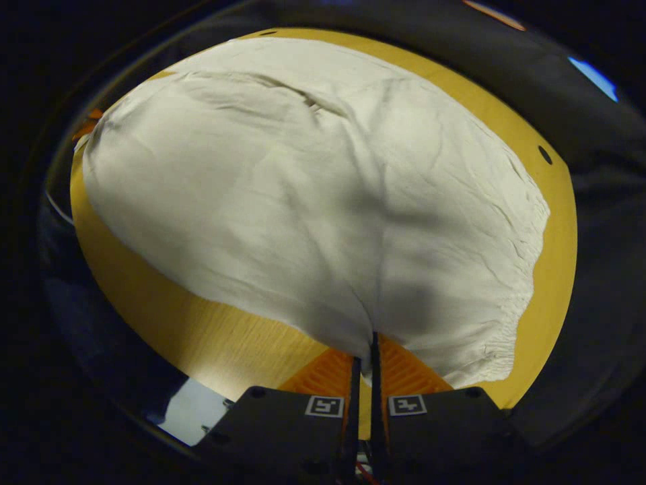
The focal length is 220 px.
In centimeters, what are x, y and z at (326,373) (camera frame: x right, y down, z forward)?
(-0.1, 7.3, 8.9)

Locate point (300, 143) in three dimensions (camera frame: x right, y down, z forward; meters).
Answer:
(-0.021, -0.089, 0.156)

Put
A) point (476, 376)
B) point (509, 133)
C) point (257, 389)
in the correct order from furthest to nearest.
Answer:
1. point (509, 133)
2. point (476, 376)
3. point (257, 389)

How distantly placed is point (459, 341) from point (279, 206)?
7.44 inches

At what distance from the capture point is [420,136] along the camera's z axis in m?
0.16

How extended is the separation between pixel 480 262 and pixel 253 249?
0.601 feet

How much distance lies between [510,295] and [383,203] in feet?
0.54

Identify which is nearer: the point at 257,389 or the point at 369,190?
the point at 257,389

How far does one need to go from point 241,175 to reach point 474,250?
0.20 meters

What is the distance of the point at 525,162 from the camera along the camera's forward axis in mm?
233

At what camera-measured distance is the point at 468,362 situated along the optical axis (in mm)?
132

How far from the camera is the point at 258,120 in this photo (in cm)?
16.1

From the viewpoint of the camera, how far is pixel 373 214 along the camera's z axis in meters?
0.15

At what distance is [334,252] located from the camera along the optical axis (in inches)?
5.81

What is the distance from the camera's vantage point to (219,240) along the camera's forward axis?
14.6 centimetres

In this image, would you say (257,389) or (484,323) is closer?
(257,389)

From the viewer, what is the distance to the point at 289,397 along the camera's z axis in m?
0.06

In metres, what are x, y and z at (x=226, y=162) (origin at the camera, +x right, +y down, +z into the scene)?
(-0.084, -0.075, 0.159)

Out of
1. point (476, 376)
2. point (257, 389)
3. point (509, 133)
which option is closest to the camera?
point (257, 389)

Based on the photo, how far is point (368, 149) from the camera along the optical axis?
15.4cm

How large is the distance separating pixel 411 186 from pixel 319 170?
0.237ft

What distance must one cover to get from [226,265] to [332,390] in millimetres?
115

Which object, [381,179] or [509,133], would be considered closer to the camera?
[381,179]
